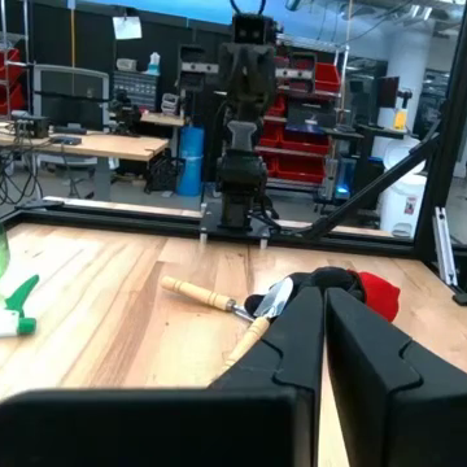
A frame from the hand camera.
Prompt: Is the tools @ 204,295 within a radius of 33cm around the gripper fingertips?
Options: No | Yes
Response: No

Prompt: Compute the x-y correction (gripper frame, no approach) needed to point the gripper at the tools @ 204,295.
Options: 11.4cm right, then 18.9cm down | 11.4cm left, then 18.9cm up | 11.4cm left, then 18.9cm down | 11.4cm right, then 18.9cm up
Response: 11.4cm left, then 18.9cm down

